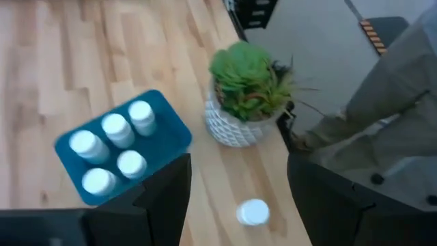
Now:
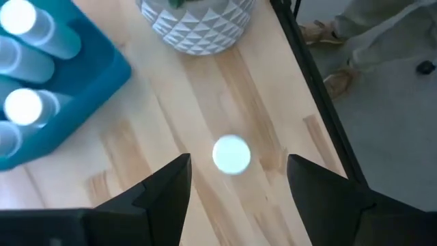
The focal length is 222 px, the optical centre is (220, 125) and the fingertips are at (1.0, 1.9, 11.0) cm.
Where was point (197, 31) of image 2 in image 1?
[233, 132]
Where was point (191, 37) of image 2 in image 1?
[229, 133]
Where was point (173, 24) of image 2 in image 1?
[224, 124]
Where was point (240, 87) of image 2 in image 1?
[256, 170]
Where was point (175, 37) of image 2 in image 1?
[219, 130]
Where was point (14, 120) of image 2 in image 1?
[121, 170]
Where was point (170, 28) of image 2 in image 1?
[220, 125]
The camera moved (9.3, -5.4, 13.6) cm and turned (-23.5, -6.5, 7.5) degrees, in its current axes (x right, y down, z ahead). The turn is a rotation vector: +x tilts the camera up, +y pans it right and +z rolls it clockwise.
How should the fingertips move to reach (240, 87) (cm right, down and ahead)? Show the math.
Match in image 1: (256, 170)
Lens distortion: small
Corrected for the turn = (256, 170) rotated by (23.5, 6.5, -7.5) degrees = (283, 71)
Disparity in x = 283 − 240 = 43 px
Pixels from centre = 283 − 220 = 63 px
Depth = (focal length × move right − pixels from centre × move ahead) / disparity = (222 × 9.3 − 63 × 13.6) / 43 = (2064.6 − 856.8) / 43 = 1207.8 / 43 = 28.1 cm
Right of the camera = (x − centre x) × depth / focal length = (240 − 220) × 28.1 / 222 = 2.5 cm
Down from the camera = (y − centre y) × depth / focal length = (87 − 125) × 28.1 / 222 = -4.8 cm
Offset = (right, down, depth) − fingertips = (2.5, -4.8, 28.1) − (1.0, 1.9, 11.0) = (1.5, -6.7, 17.1) cm
Would closing now pinch that exact spot? no
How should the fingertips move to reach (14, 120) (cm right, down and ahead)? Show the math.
Match in image 1: (121, 170)
Lens distortion: small
Corrected for the turn = (121, 170) rotated by (23.5, 6.5, -7.5) degrees = (151, 88)
Disparity in x = 151 − 14 = 137 px
Pixels from centre = 151 − 220 = -69 px
Depth = (focal length × move right − pixels from centre × move ahead) / disparity = (222 × 9.3 − (-69) × 13.6) / 137 = (2064.6 − (-938.4)) / 137 = 3003 / 137 = 21.9 cm
Right of the camera ≈ -20.6 cm
Down from the camera ≈ -0.5 cm
Offset = (right, down, depth) − fingertips = (-20.6, -0.5, 21.9) − (1.0, 1.9, 11.0) = (-21.6, -2.4, 10.9) cm
Would closing now pinch that exact spot? no
